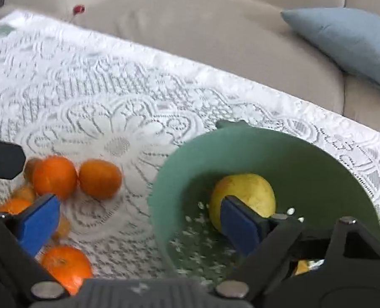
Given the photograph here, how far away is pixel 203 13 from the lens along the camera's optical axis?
785 mm

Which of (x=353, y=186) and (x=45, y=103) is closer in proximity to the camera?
(x=353, y=186)

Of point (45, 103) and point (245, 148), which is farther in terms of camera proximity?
point (45, 103)

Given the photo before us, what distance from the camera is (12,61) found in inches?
19.64

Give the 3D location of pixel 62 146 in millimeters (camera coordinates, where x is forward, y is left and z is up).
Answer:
(360, 154, 7)

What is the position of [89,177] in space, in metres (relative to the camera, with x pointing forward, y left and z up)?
(0.293, 0.097, -0.023)

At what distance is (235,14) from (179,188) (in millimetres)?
676

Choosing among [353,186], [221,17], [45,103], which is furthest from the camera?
[221,17]

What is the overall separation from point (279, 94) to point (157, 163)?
28.2 centimetres

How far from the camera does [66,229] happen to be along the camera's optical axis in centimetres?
26.2

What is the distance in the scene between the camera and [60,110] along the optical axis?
0.411m

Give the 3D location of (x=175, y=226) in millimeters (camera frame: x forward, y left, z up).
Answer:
(287, 12, -68)

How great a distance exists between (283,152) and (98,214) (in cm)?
19.2

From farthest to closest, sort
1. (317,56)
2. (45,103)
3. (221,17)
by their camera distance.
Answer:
(221,17), (317,56), (45,103)

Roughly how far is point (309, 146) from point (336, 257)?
239mm

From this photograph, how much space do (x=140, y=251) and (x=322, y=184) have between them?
0.184 metres

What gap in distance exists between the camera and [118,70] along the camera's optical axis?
519 mm

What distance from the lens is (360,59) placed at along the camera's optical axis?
615mm

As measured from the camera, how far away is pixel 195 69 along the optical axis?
55.8 centimetres

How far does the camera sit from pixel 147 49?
0.597 m

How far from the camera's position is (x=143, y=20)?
2.362 ft

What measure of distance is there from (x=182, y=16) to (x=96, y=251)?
2.180 ft

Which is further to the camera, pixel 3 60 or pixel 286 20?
pixel 286 20
